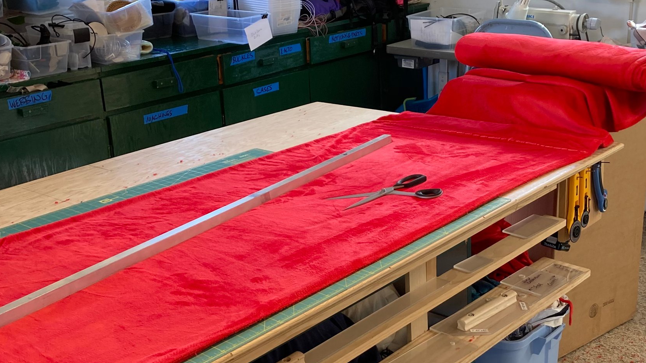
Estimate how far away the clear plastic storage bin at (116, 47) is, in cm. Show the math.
Edge pixels: (91, 51), (141, 46)
Actual size across the view ≈ 21.5 cm
Apparent size = √((141 - 91)² + (51 - 46)²) = 50 px
Focal length ≈ 790 px
Distance = focal length × actual size / apparent size = 790 × 21.5 / 50 = 339.7 cm
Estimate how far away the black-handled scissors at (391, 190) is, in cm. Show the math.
Edge pixels: (326, 199), (442, 190)
Actual size across the view ≈ 25.2 cm
Apparent size = √((442 - 326)² + (199 - 190)²) = 116 px
Distance = focal length × actual size / apparent size = 790 × 25.2 / 116 = 171.6 cm
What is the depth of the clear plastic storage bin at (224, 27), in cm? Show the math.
Edge pixels: (191, 14), (258, 21)
Actual size across the view ≈ 32.7 cm
Apparent size = √((258 - 191)² + (21 - 14)²) = 67 px
Distance = focal length × actual size / apparent size = 790 × 32.7 / 67 = 385.6 cm
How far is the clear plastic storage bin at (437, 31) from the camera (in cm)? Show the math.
Edge pixels: (409, 26), (468, 31)
Actual size across the view ≈ 31.6 cm
Apparent size = √((468 - 409)² + (31 - 26)²) = 59 px
Distance = focal length × actual size / apparent size = 790 × 31.6 / 59 = 423.1 cm
